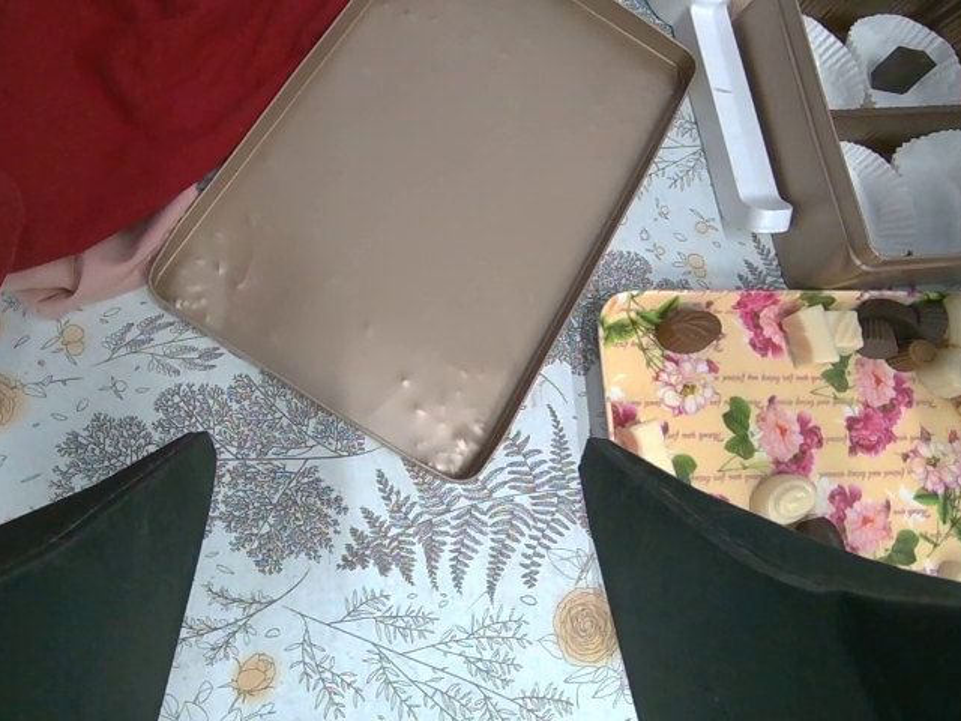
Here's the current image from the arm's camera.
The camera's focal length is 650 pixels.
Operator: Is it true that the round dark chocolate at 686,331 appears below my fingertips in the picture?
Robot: No.
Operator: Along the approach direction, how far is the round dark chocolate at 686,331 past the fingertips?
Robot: 17.2 cm.
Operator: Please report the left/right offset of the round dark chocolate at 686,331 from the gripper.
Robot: 16.1 cm to the right.
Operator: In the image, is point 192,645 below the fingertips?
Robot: Yes.
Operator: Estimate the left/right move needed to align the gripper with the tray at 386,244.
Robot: 1.2 cm to the left.
